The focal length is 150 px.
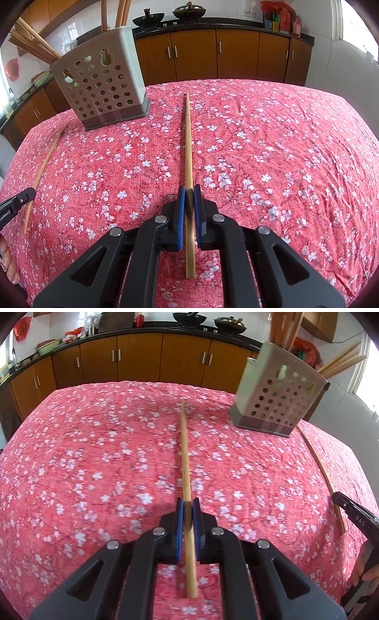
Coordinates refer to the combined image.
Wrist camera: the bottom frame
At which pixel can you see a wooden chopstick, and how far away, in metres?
[185, 458], 0.152 metres

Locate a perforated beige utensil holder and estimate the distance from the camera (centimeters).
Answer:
[277,393], 16.6 centimeters

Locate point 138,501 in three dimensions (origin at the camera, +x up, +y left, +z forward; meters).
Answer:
(-0.031, 0.044, 0.121)

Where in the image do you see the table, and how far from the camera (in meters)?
(91, 454), 0.143 meters

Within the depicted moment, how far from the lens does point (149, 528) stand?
110mm

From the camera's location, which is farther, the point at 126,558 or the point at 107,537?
the point at 107,537

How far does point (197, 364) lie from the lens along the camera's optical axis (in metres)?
1.02

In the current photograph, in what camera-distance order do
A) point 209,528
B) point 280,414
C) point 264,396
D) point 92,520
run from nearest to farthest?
1. point 209,528
2. point 92,520
3. point 264,396
4. point 280,414

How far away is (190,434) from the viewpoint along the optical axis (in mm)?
189

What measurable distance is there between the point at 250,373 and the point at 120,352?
1222 mm

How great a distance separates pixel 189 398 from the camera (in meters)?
0.25

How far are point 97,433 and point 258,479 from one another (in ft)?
0.68

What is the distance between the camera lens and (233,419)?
226 millimetres

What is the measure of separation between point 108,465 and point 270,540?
0.591 feet

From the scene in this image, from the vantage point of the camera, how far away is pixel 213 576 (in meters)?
0.09

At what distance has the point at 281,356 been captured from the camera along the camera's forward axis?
0.382 ft

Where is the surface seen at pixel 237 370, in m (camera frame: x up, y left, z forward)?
(0.838, -0.424, 1.055)

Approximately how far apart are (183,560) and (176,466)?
0.300 feet

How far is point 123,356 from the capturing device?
0.88 m

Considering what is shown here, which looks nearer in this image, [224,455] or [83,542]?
[83,542]
